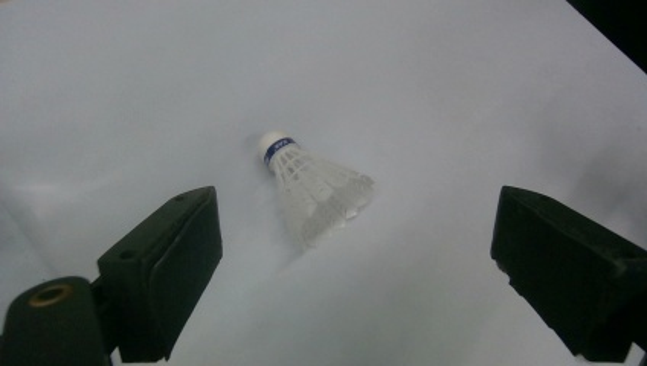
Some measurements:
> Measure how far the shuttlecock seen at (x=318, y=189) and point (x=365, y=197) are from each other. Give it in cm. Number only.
7.1
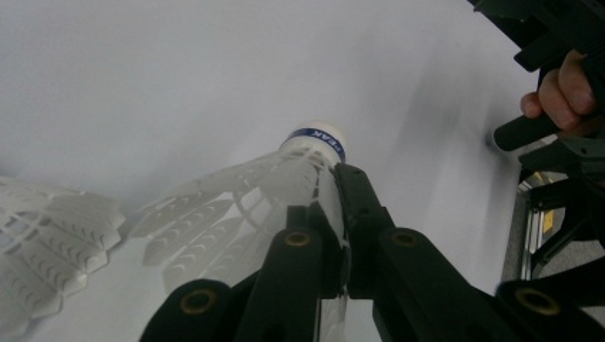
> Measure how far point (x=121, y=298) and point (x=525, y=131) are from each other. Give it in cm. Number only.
29.8
